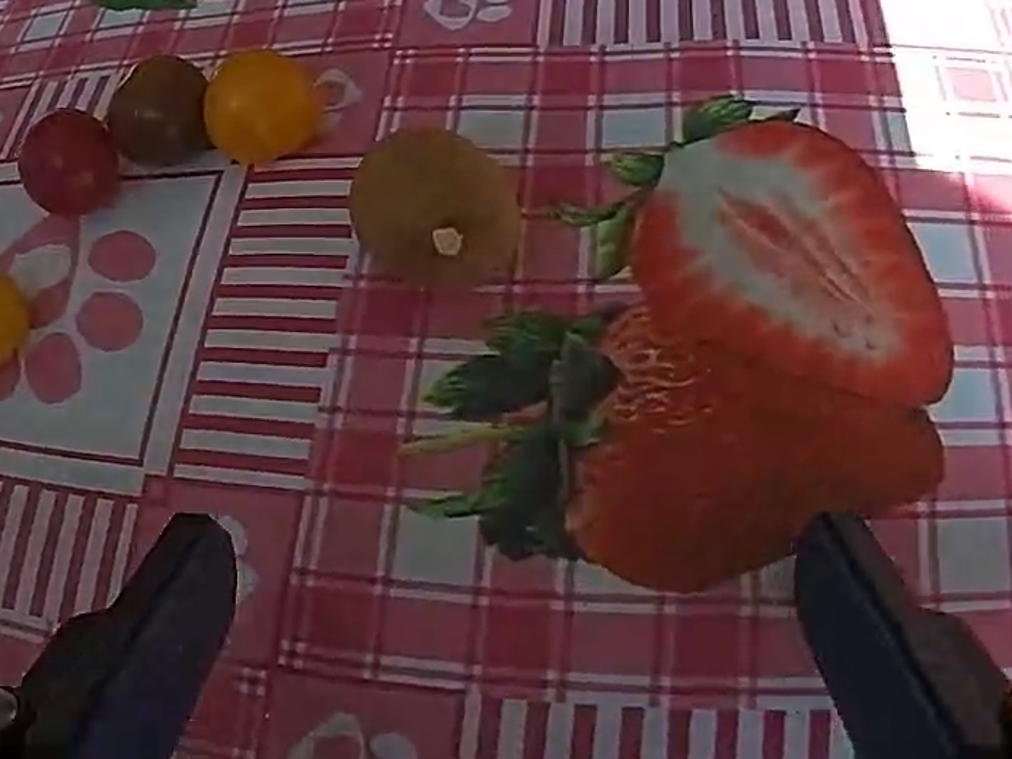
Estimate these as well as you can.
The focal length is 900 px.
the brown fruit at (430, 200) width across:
0.026 m
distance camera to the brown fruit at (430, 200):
0.134 m
